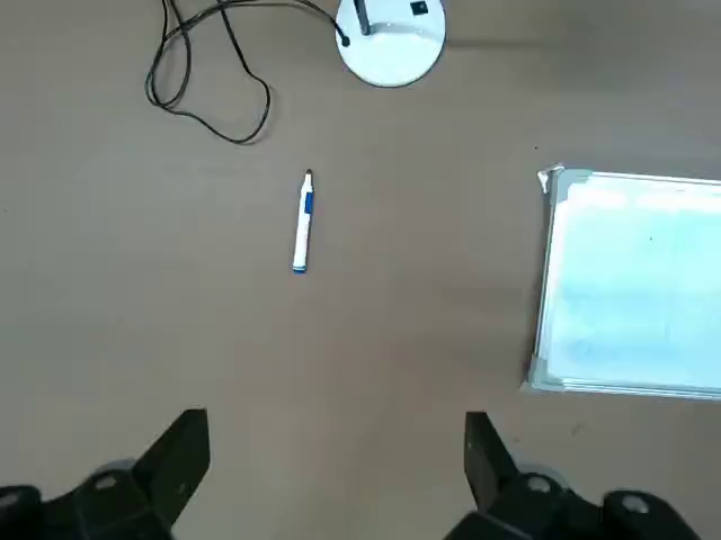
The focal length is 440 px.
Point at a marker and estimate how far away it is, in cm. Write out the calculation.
Pixel: (306, 190)
Opposite edges: (298, 273), (309, 170)
Size in the image = sqrt((309 - 298)^2 + (273 - 170)^2) = 104 px
True size ≈ 13.6 cm
Depth = focal length * true size / size in the image = 440 * 13.6 / 104 = 57.5 cm
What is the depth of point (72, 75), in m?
0.56
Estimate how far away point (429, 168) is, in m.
0.57
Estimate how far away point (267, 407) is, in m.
0.61
